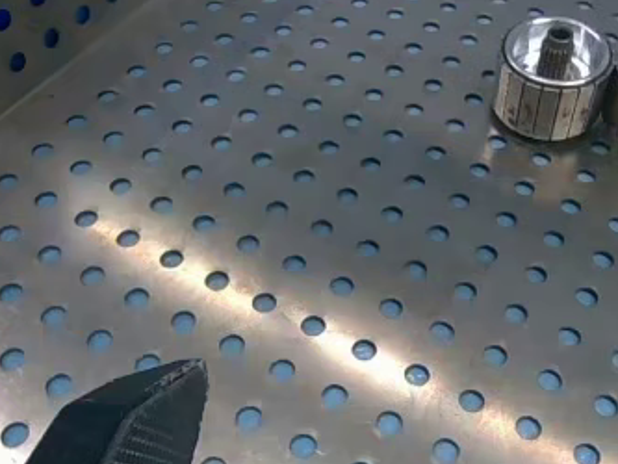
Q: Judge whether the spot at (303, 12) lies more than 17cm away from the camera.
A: yes
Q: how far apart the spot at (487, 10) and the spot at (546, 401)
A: 17.7cm
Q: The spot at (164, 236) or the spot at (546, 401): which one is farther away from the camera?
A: the spot at (164, 236)
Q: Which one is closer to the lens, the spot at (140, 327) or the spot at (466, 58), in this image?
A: the spot at (140, 327)
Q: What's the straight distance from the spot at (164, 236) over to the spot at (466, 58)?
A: 13.6cm
